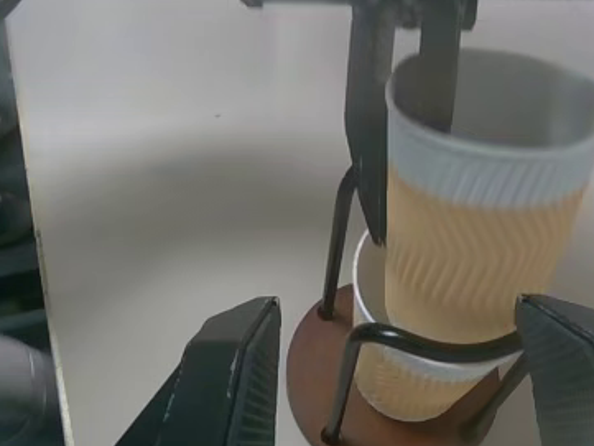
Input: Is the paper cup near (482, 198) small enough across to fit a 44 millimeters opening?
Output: No.
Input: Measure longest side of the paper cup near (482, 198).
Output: 8.8 centimeters.
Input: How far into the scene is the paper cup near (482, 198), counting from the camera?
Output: 17.5 centimeters.
